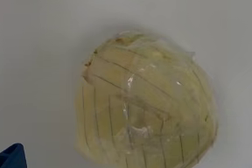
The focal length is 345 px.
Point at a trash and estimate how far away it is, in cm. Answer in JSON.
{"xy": [145, 106], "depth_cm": 13.2}
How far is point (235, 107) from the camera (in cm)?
19.7
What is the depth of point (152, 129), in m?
0.13
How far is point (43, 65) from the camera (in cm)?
18.4
